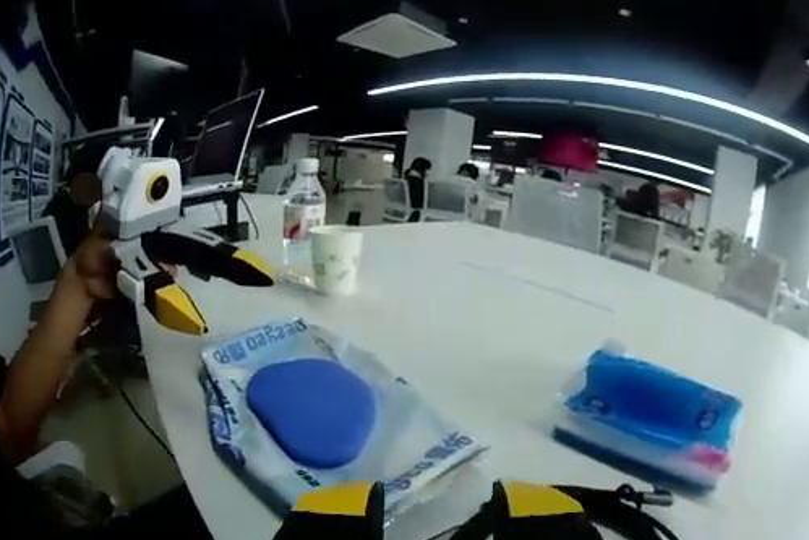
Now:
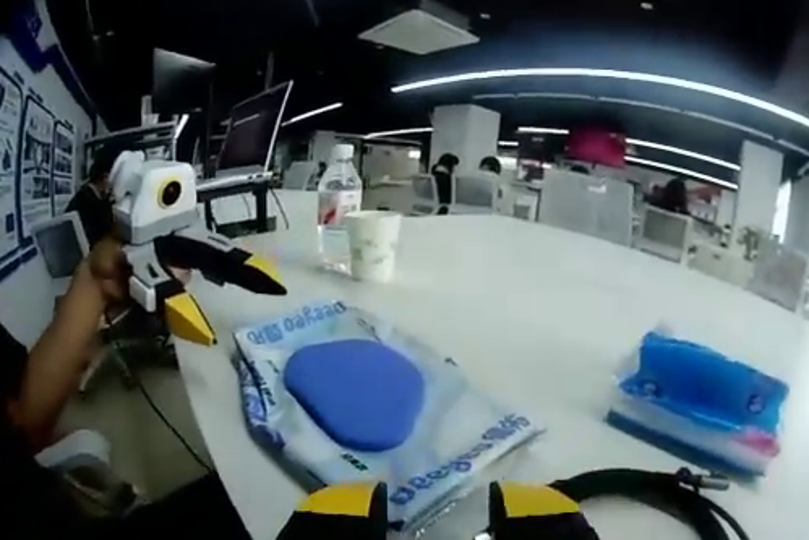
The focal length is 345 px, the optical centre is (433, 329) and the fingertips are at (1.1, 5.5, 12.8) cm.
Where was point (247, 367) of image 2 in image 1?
[212, 386]
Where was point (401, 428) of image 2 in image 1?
[352, 446]
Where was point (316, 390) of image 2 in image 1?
[276, 408]
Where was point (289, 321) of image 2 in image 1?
[251, 340]
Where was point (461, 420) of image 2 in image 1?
[408, 439]
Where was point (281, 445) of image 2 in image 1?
[242, 462]
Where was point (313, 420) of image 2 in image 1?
[272, 438]
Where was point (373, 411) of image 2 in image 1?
[327, 429]
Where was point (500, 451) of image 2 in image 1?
[440, 470]
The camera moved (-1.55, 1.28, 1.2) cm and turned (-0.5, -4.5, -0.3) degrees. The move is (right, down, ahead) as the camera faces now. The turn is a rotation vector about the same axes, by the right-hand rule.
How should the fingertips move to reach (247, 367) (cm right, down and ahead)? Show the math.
Match in image 1: (212, 386)
Lens distortion: too large to triangulate
Depth by eye ≈ 21.4 cm
Right of the camera ≈ -13.0 cm
Down from the camera ≈ 2.6 cm
Offset = (right, down, depth) − fingertips = (-13.0, 2.6, 21.4) − (1.1, 5.5, 12.8) = (-14.1, -2.9, 8.6) cm
Between the fingers? no
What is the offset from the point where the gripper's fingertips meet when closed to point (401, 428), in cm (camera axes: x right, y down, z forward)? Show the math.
Match in image 1: (352, 446)
Lens distortion: too large to triangulate
Depth by eye ≈ 17.7 cm
Right of the camera ≈ -1.7 cm
Down from the camera ≈ 5.3 cm
Offset = (right, down, depth) − fingertips = (-1.7, 5.3, 17.7) − (1.1, 5.5, 12.8) = (-2.8, -0.2, 4.9) cm
Between the fingers? no
